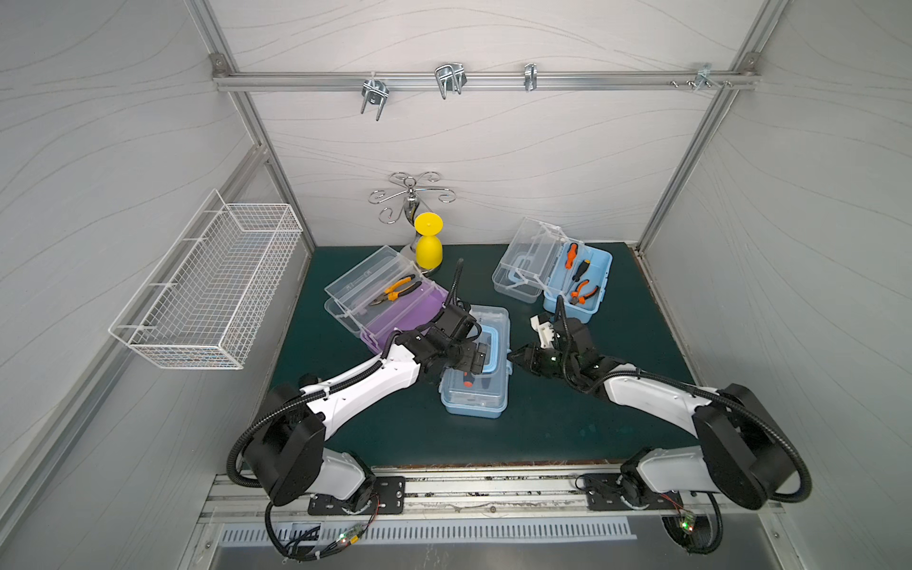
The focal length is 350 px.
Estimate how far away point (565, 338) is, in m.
0.681
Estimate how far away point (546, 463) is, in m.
0.797
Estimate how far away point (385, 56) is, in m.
0.799
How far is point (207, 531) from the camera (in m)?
0.704
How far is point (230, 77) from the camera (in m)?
0.789
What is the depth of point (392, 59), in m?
0.797
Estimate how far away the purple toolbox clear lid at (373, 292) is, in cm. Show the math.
Opposite edges: (337, 322), (409, 261)
True span ≈ 26.5 cm
Apparent span = √((409 - 337)² + (322 - 261)²) = 94 px
Depth = focal length · true span / apparent span = 350 · 26.5 / 94 = 98.7 cm
